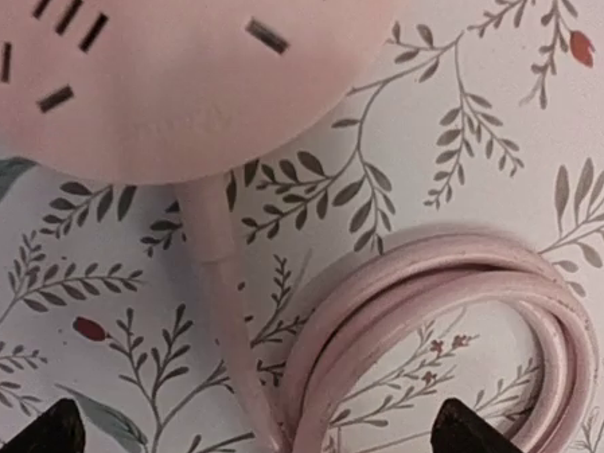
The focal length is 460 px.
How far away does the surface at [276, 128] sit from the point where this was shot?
Estimated at 7.6 centimetres.

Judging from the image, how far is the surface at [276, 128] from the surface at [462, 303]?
Roughly 6.6 centimetres.

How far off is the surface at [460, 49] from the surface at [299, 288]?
About 7.1 centimetres.

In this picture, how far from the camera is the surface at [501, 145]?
Roughly 10.8 centimetres from the viewpoint.

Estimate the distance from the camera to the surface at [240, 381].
It's about 11.7 centimetres away.

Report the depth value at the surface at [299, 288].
Somewhere near 11.4 centimetres.

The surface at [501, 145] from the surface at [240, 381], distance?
9.1 centimetres or so.

